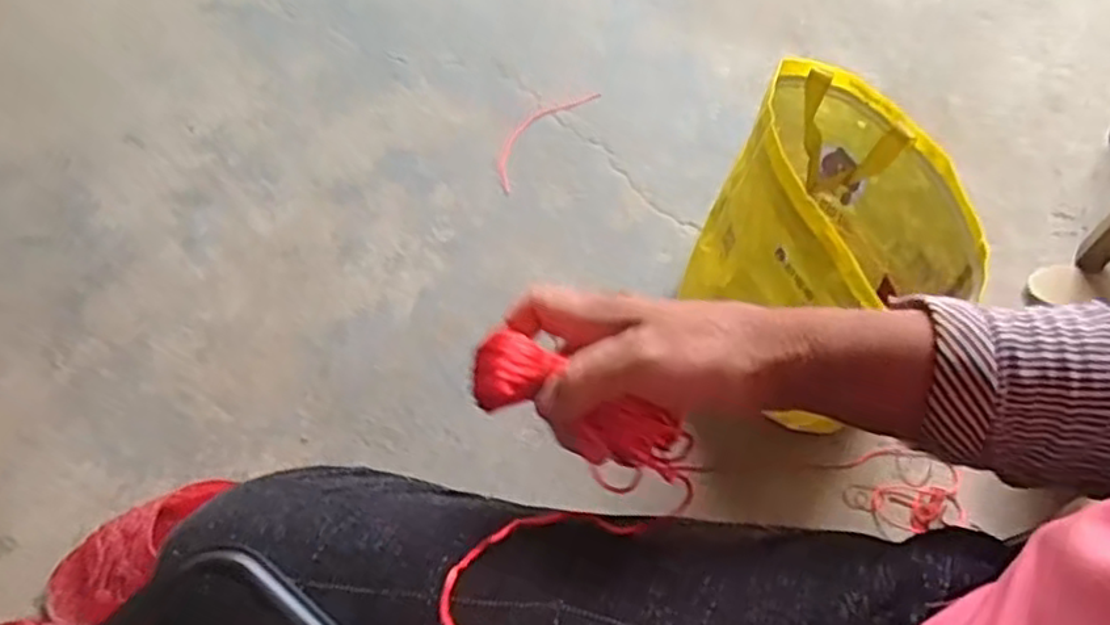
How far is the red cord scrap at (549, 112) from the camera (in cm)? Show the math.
Opposite edges: (598, 93), (504, 193)
Real size ≈ 17.9 cm
Size in pixels = √((598 − 504)² + (193 − 93)²) = 137 px
Focal length ≈ 810 px
Distance from the camera = focal length × real size ÷ size in pixels = 810 × 17.9 ÷ 137 = 105.8 cm
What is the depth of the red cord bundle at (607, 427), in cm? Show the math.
Opposite edges: (472, 363), (691, 482)
Real size ≈ 11.9 cm
Size in pixels = √((691 − 472)² + (482 − 363)²) = 249 px
Distance from the camera = focal length × real size ÷ size in pixels = 810 × 11.9 ÷ 249 = 38.7 cm
